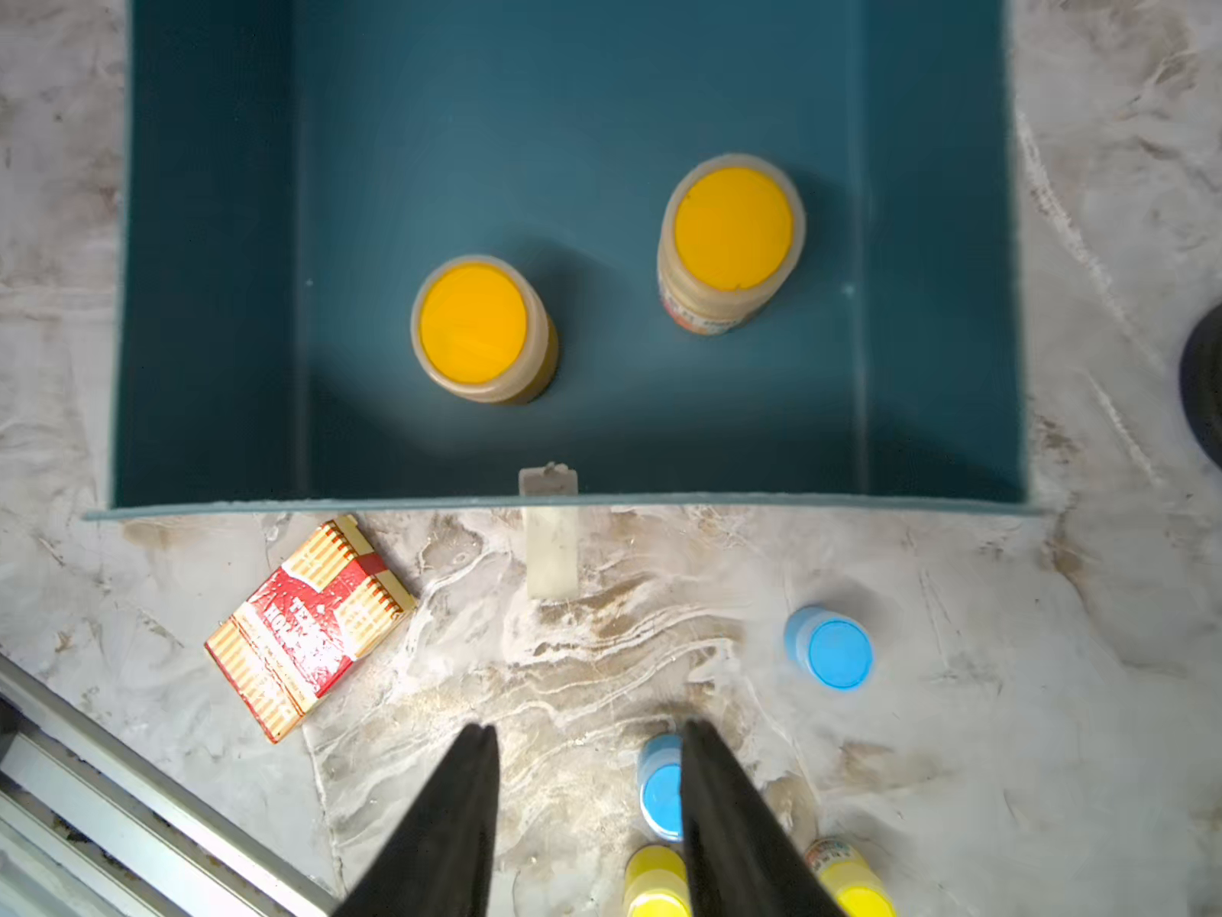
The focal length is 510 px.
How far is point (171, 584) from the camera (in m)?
0.305
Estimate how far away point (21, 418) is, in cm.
32.8
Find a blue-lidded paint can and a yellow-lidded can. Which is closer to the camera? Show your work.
Blue-lidded paint can: at (826, 641), depth ≈ 24.3 cm
Yellow-lidded can: at (486, 341), depth ≈ 12.7 cm
Comparison: 12.7 < 24.3
Answer: yellow-lidded can
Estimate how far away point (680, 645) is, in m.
0.280
